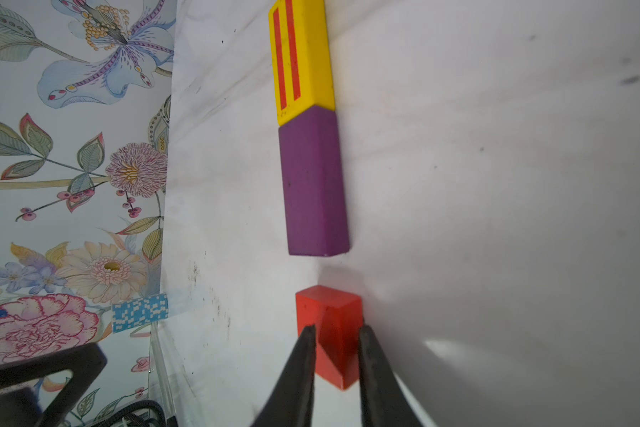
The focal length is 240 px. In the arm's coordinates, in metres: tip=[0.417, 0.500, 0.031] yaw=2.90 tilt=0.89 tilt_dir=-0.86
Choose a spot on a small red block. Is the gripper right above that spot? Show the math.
Small red block: pixel (333, 315)
Where the gripper would land: (335, 341)
Error right in the picture ≈ 0.001 m
Error up in the picture ≈ 0.012 m
Picture right, in the arm's axes = (cos(yaw), sin(yaw)) = (cos(2.90), sin(2.90)) = (-0.971, 0.239)
Picture up, in the arm's axes = (-sin(yaw), cos(yaw)) = (-0.239, -0.971)
Move = error right * picture right + error up * picture up = 0.001 * (-0.971, 0.239) + 0.012 * (-0.239, -0.971) = (-0.004, -0.011) m
Goal = tip + move = (0.417, 0.500) + (-0.004, -0.011) = (0.413, 0.489) m
Distance to move = sqrt((-0.004)^2 + (-0.011)^2) = 0.012 m
Lined up (within 0.02 m)? 0.012 < 0.02, so yes
